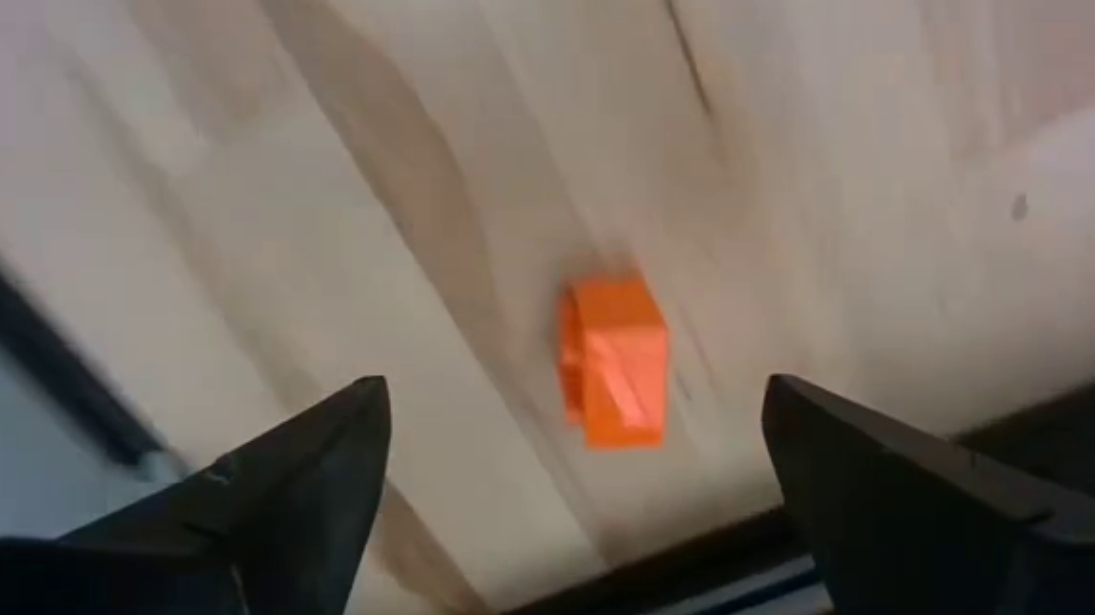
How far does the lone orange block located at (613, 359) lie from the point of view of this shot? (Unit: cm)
~14.4 cm
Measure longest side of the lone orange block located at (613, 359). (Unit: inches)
~1.8 in
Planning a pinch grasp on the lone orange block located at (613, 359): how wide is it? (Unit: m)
~0.026 m
